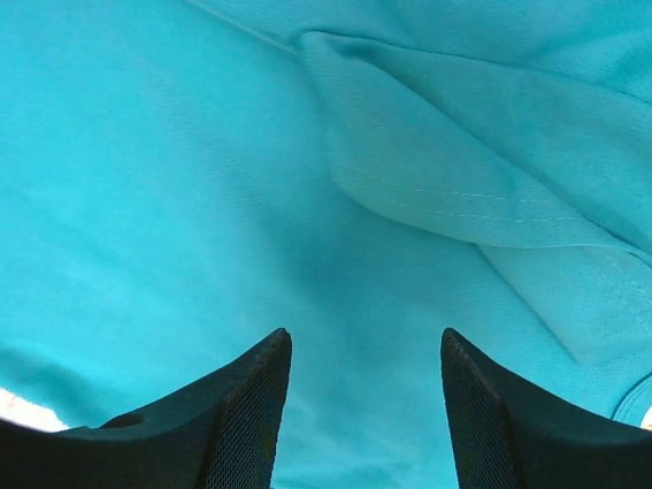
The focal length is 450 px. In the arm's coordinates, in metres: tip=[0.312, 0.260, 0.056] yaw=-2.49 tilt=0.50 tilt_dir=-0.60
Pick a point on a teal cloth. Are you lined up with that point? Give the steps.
Teal cloth: pixel (361, 175)
Going straight down, the gripper lands at: (381, 293)
Error right in the picture ~ -0.007 m
Error up in the picture ~ 0.047 m
Picture right, in the arm's axes = (cos(yaw), sin(yaw)) = (cos(-2.49), sin(-2.49)) = (-0.795, -0.606)
Picture up, in the arm's axes = (-sin(yaw), cos(yaw)) = (0.606, -0.795)
Move = error right * picture right + error up * picture up = -0.007 * (-0.795, -0.606) + 0.047 * (0.606, -0.795) = (0.034, -0.033) m
Goal = tip + move = (0.312, 0.260) + (0.034, -0.033) = (0.346, 0.227) m
Length of the move = sqrt(0.034**2 + (-0.033)**2) = 0.047 m
Lined up (within 0.02 m)? 0.047 >= 0.02, so no
